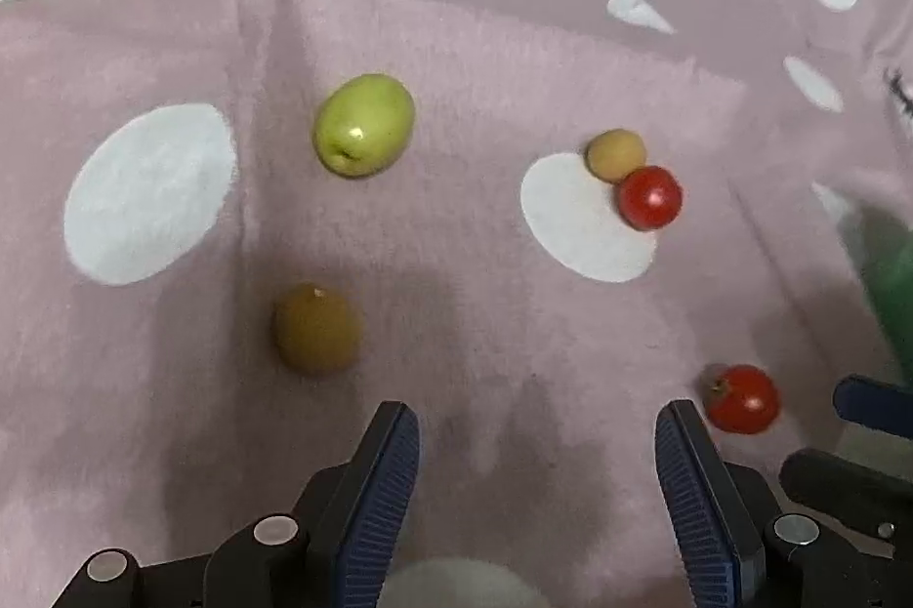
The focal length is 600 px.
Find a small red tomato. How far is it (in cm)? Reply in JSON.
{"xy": [648, 197], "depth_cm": 26.6}
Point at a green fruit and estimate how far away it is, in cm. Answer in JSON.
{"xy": [361, 131], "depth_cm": 20.9}
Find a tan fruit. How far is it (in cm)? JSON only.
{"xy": [317, 334], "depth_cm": 16.6}
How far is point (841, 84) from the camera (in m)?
0.525
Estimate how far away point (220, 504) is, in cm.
11.9
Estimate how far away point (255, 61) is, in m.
0.201
